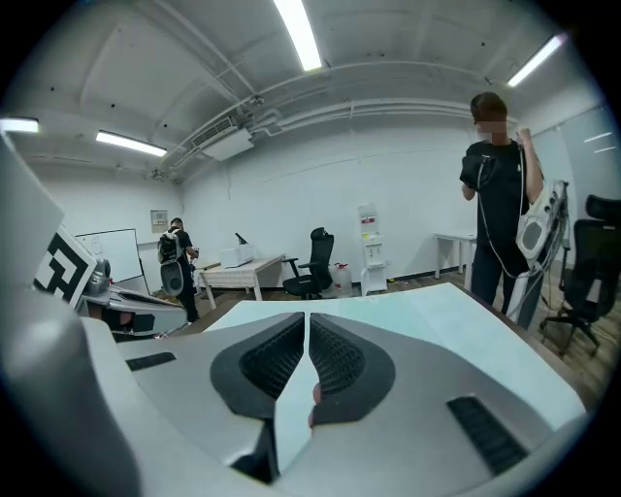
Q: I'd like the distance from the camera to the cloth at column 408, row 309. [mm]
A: ~423 millimeters
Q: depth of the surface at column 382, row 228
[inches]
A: ~84 inches
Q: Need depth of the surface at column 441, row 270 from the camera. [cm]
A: ~193 centimeters
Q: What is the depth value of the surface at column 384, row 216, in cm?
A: ~210 centimeters
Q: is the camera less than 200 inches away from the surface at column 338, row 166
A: Yes
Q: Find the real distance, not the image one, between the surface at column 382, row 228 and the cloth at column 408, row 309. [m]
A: ~1.94 meters
